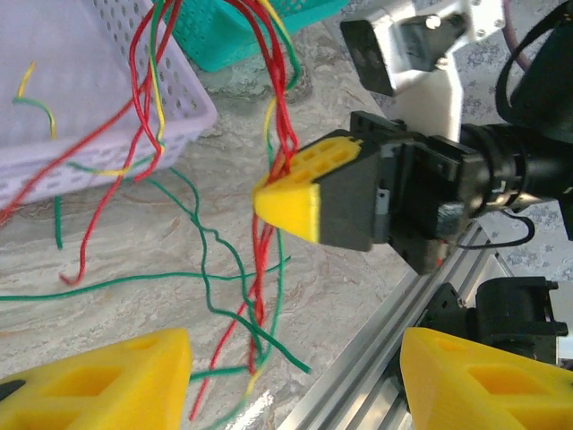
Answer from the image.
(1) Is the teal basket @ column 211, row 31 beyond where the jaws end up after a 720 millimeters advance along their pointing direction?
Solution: No.
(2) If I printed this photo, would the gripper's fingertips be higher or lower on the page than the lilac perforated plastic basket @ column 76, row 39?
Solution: Lower.
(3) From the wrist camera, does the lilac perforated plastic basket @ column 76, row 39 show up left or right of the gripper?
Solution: Left.
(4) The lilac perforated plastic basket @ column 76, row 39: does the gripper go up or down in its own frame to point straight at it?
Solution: Up.
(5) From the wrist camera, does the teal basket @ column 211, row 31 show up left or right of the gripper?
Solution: Left.
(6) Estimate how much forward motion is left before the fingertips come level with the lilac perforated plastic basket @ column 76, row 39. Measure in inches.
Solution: Roughly 11.9 inches.
